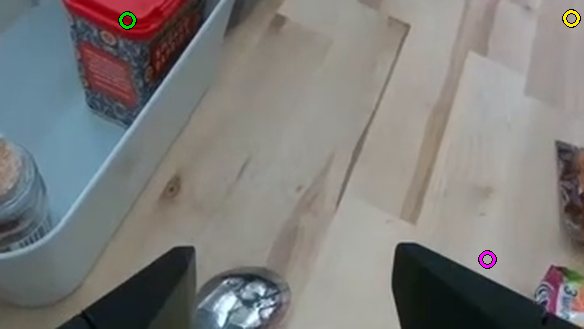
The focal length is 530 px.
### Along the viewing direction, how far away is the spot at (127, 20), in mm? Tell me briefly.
About 222 mm from the camera.

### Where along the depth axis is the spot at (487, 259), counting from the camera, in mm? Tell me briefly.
Looks like 299 mm.

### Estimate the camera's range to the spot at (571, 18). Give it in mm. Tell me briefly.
432 mm, roughly.

